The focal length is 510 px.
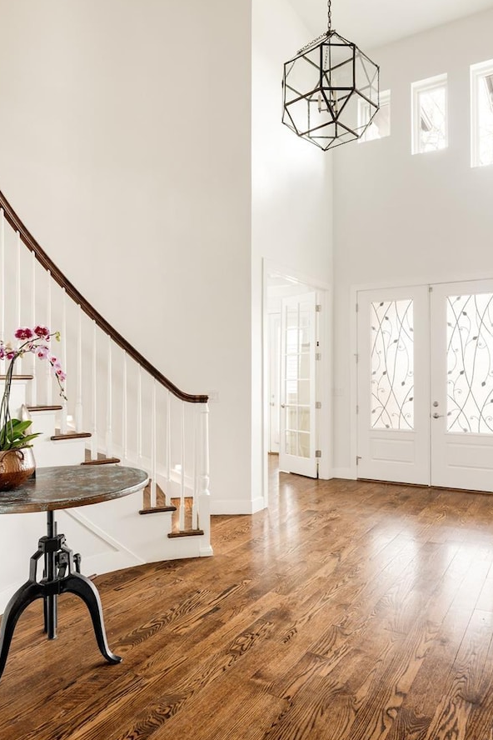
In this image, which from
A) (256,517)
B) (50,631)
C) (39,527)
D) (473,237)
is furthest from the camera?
(473,237)

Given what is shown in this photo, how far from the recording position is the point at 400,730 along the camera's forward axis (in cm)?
185

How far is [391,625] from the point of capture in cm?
265

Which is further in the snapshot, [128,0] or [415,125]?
[415,125]

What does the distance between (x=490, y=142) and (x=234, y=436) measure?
440 centimetres

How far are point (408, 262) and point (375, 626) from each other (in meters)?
4.53

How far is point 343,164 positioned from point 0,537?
5831mm

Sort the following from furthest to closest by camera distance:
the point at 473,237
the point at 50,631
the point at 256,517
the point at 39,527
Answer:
the point at 473,237 > the point at 256,517 > the point at 39,527 > the point at 50,631

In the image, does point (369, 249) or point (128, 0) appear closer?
point (128, 0)

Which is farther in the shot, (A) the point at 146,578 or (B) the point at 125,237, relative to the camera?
(B) the point at 125,237

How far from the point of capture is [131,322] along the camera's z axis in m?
5.03

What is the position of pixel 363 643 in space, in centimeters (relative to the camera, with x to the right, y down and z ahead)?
(57, 134, 247)

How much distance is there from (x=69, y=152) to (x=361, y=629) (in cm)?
495

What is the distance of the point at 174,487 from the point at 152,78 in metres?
3.98

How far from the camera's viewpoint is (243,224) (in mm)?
4866

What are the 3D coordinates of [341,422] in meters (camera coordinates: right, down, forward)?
(1.23, 0.68, 6.51)

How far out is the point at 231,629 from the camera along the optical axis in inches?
102

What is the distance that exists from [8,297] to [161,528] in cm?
291

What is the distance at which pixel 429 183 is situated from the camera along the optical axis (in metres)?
5.98

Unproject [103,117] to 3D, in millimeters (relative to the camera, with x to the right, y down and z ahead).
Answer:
(-1419, -2513, 5109)

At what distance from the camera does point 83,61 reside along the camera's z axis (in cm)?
517

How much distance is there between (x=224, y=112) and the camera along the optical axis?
4.90m

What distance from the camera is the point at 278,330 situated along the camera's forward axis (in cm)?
855
